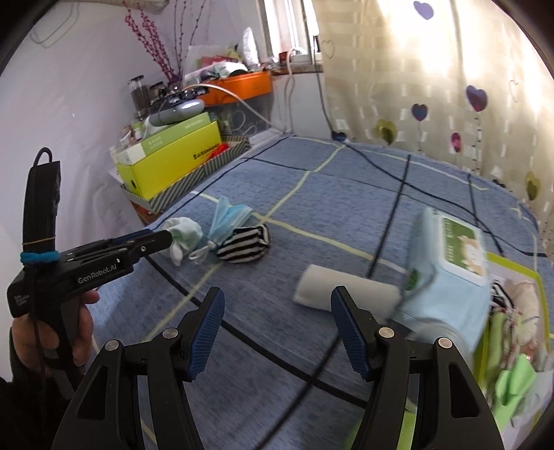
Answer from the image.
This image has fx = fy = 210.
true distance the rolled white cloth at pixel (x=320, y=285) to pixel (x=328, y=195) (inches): 7.4
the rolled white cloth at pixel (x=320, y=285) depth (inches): 7.9
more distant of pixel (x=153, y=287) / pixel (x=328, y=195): pixel (x=328, y=195)
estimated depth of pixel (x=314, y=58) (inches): 18.0
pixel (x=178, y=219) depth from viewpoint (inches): 10.9
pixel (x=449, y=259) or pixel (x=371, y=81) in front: pixel (x=449, y=259)
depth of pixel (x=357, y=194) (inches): 13.2
